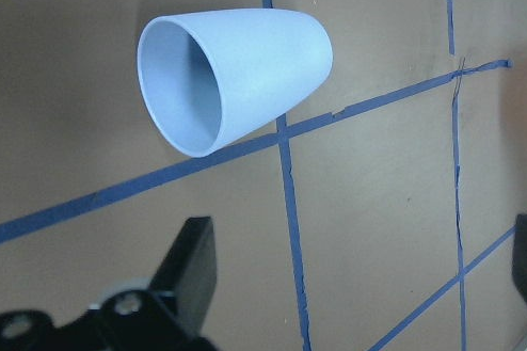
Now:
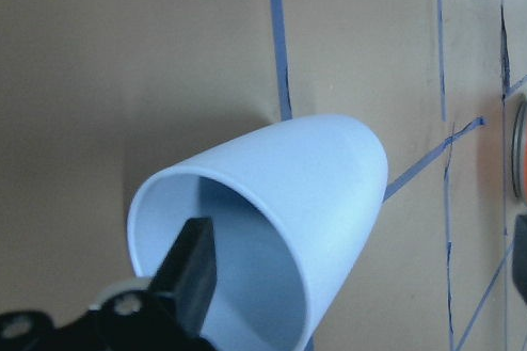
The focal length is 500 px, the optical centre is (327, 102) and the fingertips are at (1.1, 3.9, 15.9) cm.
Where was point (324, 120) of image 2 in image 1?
[279, 11]
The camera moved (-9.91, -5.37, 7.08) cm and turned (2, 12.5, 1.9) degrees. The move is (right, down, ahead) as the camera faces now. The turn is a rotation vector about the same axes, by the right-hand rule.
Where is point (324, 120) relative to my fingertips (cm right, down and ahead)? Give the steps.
Match in image 1: (279, 11)
Lens distortion: small
Corrected for the turn = (279, 11) rotated by (-2, -12.5, -1.9) degrees = (162, 29)
Disparity in x = 162 - 324 = -162 px
Pixels from centre = 162 - 327 = -165 px
Depth = (focal length * move right - pixels from centre * move ahead) / disparity = (500 * (-9.91) - (-165) * 7.08) / (-162) = (-4955 - (-1168.2)) / (-162) = -3786.8 / (-162) = 23.4 cm
Right of the camera = (x - centre x) * depth / focal length = (324 - 327) * 23.4 / 500 = -0.1 cm
Down from the camera = (y - centre y) * depth / focal length = (120 - 102) * 23.4 / 500 = 0.8 cm
Offset = (right, down, depth) - fingertips = (-0.1, 0.8, 23.4) - (1.1, 3.9, 15.9) = (-1.2, -3.1, 7.5) cm
Would closing now pinch that exact spot? no
